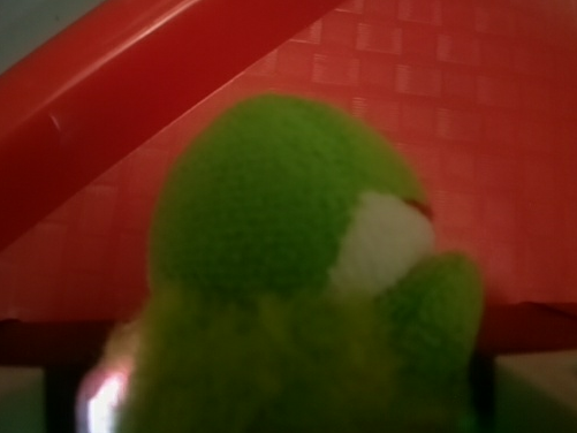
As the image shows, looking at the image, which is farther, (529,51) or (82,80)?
(529,51)

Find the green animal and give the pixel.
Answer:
(271,200)

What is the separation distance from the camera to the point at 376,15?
0.09m

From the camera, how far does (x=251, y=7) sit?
0.242ft

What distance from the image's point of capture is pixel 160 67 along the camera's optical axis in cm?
6.9

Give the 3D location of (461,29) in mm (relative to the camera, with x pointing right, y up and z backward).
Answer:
(40, 43, -87)

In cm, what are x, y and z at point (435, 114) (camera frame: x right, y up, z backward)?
(3.2, 2.2, -8.3)

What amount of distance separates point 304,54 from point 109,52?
4.1 cm

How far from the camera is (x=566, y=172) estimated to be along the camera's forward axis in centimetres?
8.4

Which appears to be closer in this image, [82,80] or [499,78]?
[82,80]

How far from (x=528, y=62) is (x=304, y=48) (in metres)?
0.05

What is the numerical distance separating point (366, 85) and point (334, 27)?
1.6 centimetres

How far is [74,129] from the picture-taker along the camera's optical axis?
66 mm

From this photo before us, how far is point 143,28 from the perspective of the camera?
0.209ft

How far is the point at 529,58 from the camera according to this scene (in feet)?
0.29

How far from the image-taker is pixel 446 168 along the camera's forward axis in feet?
0.27

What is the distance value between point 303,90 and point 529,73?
0.172ft
